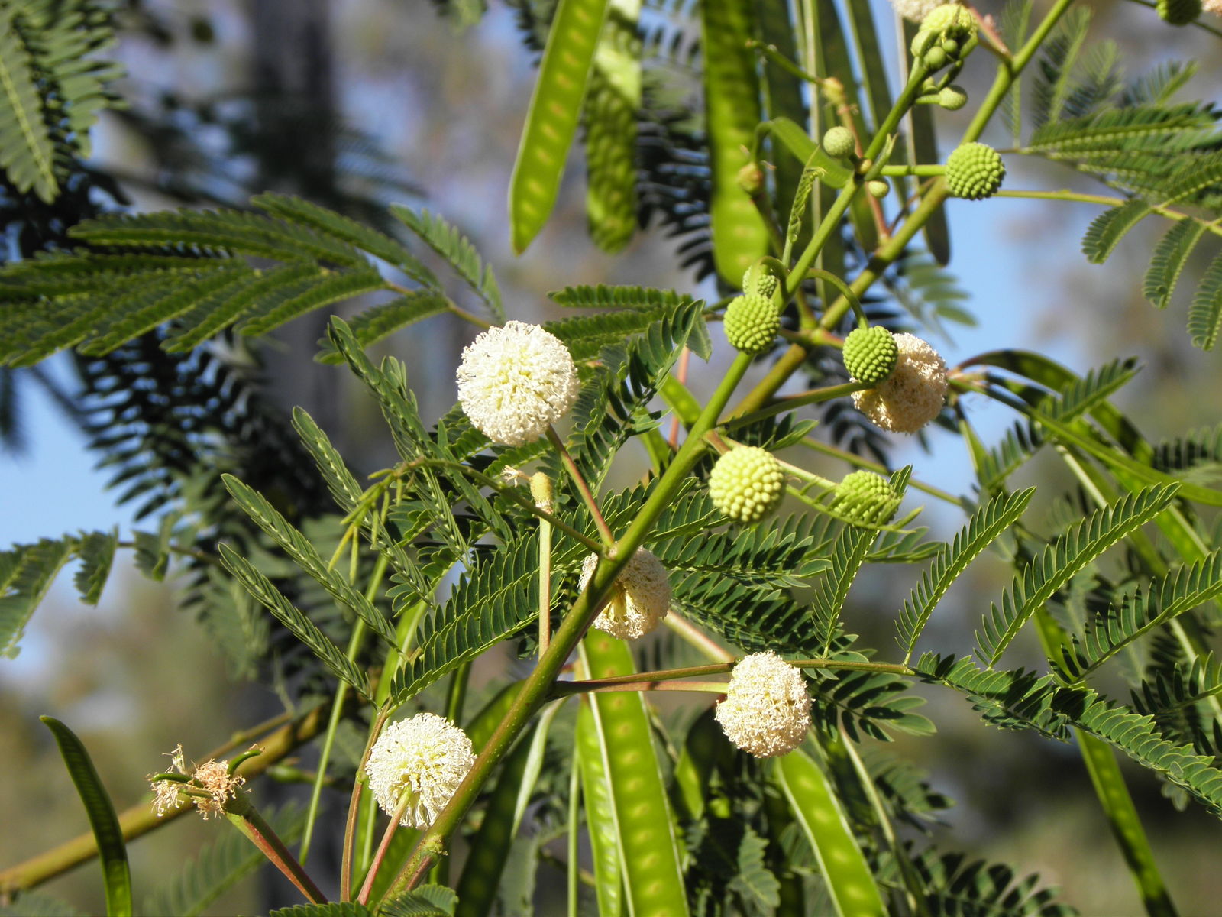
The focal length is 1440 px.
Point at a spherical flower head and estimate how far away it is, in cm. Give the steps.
Location: (516, 383)
Endpoints: (484, 434), (547, 333)
Apparent span = √((547 - 484)² + (434 - 333)²) = 119 px
Actual span ≈ 2.0 cm
Depth = focal length · actual span / apparent span = 1440 · 2.0 / 119 = 24.2 cm
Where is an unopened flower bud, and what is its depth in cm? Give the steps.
Location: (747, 483)
Endpoints: (721, 510), (773, 455)
Apparent span = √((773 - 721)² + (510 - 455)²) = 76 px
Actual span ≈ 1.2 cm
Depth = focal length · actual span / apparent span = 1440 · 1.2 / 76 = 22.7 cm
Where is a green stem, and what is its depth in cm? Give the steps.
Location: (568, 636)
Endpoints: (396, 892), (748, 358)
Apparent span = √((748 - 396)² + (892 - 358)²) = 640 px
Actual span ≈ 10.5 cm
Depth = focal length · actual span / apparent span = 1440 · 10.5 / 640 = 23.6 cm
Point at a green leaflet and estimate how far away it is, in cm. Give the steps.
Location: (1065, 565)
Endpoints: (979, 641), (1177, 484)
Apparent span = √((1177 - 979)² + (641 - 484)²) = 253 px
Actual span ≈ 4.5 cm
Depth = focal length · actual span / apparent span = 1440 · 4.5 / 253 = 25.6 cm
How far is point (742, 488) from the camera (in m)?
0.228
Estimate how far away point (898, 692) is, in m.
0.276
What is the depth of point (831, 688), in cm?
28.0
